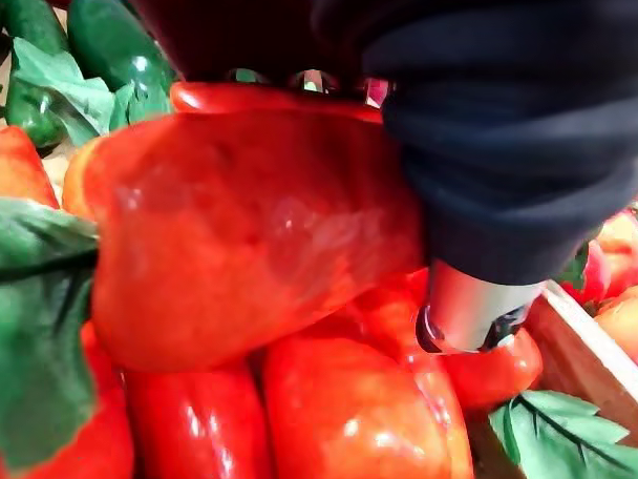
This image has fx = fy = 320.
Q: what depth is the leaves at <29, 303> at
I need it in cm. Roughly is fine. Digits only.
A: 6
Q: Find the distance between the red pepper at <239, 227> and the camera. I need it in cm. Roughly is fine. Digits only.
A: 6
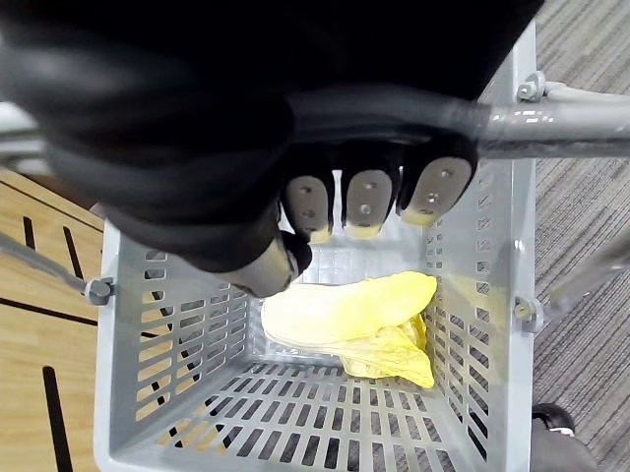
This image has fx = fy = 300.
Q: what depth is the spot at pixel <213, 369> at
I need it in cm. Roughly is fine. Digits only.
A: 31
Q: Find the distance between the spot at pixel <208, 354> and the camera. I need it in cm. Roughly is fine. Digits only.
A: 30
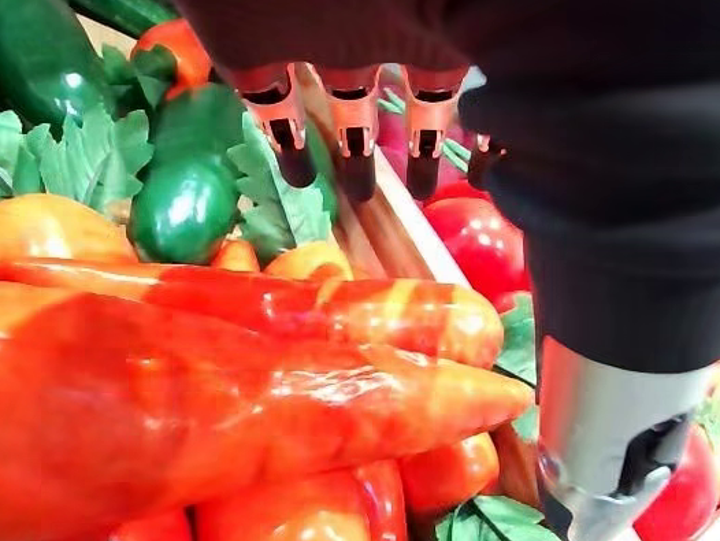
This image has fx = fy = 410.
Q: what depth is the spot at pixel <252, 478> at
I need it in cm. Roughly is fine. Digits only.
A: 9
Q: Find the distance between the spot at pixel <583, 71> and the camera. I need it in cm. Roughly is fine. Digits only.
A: 5
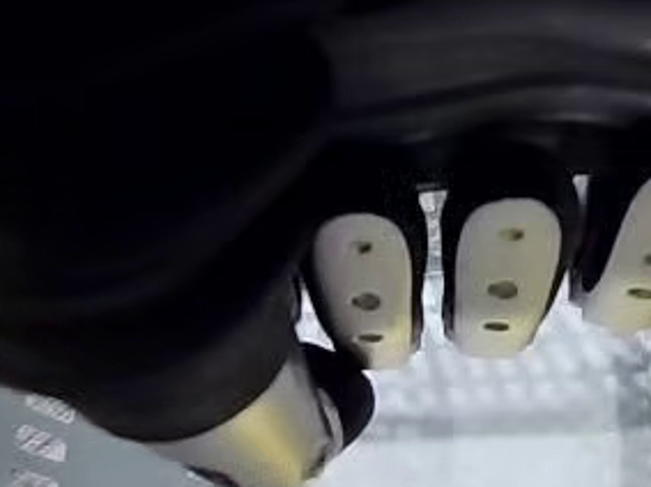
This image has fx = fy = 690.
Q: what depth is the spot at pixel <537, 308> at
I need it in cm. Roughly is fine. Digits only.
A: 9
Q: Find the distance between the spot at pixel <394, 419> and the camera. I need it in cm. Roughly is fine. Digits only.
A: 34
